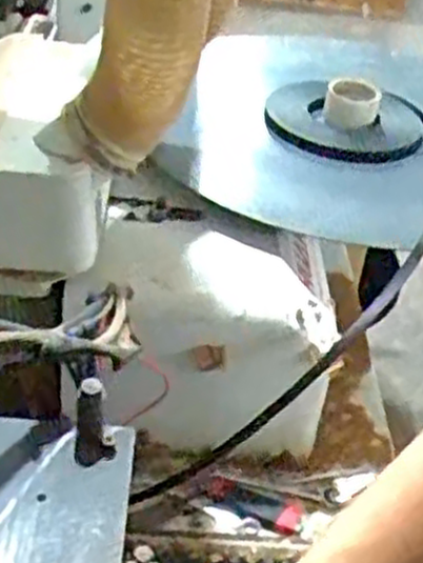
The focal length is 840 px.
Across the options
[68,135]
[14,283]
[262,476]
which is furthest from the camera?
[262,476]

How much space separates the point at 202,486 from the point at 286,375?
0.191 metres

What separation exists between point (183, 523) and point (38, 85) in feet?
1.968

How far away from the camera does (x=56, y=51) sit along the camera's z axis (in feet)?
4.076

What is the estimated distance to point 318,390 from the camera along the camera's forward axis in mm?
1098

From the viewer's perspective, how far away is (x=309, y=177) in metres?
1.212

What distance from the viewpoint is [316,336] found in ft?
3.445

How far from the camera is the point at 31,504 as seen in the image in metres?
0.697

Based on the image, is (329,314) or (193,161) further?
(193,161)

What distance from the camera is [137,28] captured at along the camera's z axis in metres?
0.796

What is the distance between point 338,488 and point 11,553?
22.73 inches

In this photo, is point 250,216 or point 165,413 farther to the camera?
point 250,216

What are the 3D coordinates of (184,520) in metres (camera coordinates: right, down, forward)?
(-0.034, 0.301, 1.076)

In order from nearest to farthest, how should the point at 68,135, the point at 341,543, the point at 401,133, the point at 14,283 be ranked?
the point at 341,543 → the point at 68,135 → the point at 14,283 → the point at 401,133

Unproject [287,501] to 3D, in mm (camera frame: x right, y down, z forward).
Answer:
(99, 285, 1105)

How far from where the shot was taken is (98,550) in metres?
0.664

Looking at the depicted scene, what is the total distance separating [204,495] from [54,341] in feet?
1.484

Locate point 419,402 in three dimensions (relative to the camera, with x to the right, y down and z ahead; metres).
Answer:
(0.474, 0.275, 1.927)

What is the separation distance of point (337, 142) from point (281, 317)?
375mm

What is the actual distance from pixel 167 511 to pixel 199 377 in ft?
0.650

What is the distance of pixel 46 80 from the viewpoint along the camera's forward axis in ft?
3.692

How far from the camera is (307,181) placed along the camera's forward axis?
1204 mm
